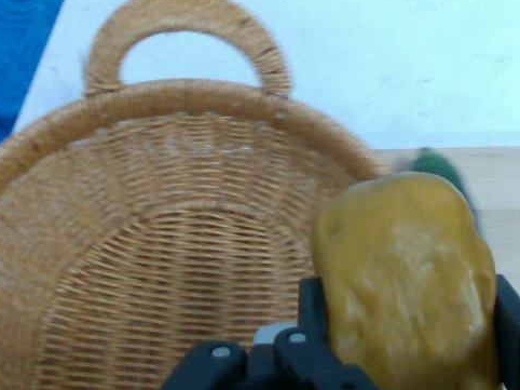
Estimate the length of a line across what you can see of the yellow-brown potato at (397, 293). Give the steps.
Real span ≈ 4.5 cm
Edge pixels: (326, 299), (496, 287)
Apparent span = √((496 − 326)² + (299 − 287)²) = 170 px
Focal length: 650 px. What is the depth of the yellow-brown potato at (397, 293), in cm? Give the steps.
Depth = focal length × real span ÷ apparent span = 650 × 4.5 ÷ 170 = 17.2 cm
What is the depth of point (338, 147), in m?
0.357
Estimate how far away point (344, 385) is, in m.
0.118
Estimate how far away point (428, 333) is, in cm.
16.6
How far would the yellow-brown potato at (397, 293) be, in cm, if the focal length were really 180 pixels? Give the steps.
Depth = focal length × real span ÷ apparent span = 180 × 4.5 ÷ 170 = 4.8 cm
